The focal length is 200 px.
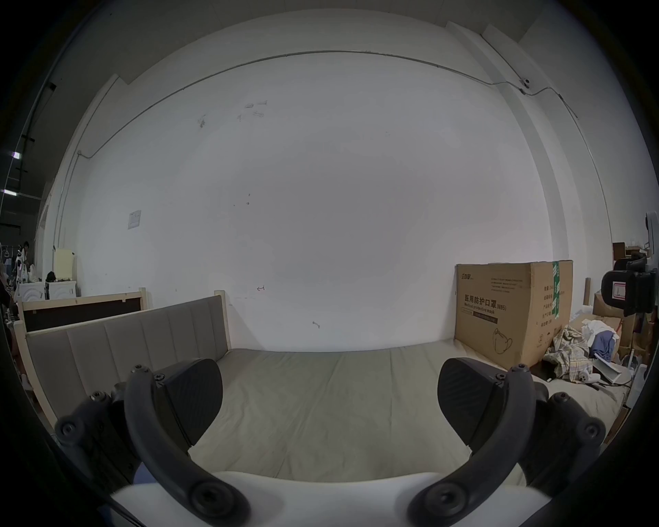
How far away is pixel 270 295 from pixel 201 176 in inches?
41.62

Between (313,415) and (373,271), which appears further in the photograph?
(373,271)

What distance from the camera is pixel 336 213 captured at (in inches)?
44.80

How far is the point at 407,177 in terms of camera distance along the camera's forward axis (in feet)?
3.686

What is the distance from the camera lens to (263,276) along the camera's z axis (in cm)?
114.6

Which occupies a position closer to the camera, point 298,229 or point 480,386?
point 480,386

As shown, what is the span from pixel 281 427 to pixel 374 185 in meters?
1.283

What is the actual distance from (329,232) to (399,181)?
564 mm

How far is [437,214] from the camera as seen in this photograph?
3.643ft

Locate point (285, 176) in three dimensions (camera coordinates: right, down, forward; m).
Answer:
(-0.287, -0.563, 1.156)

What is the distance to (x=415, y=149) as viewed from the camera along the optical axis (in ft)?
3.684

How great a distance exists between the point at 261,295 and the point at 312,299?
1.058ft

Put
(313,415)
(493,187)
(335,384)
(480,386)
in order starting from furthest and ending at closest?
(493,187), (335,384), (313,415), (480,386)

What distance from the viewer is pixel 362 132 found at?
114.3 centimetres

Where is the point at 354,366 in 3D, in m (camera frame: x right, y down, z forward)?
(0.124, 0.520, 0.899)

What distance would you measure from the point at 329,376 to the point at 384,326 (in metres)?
0.473

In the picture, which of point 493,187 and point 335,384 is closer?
point 335,384

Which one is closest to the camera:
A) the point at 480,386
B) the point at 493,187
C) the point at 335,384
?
the point at 480,386

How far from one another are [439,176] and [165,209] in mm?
2097

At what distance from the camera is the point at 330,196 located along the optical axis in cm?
114.2

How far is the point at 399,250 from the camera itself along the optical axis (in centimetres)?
111.9

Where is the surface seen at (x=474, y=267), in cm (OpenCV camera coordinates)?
(83.6, 1.8, 93.1)

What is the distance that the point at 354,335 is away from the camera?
1.120 metres
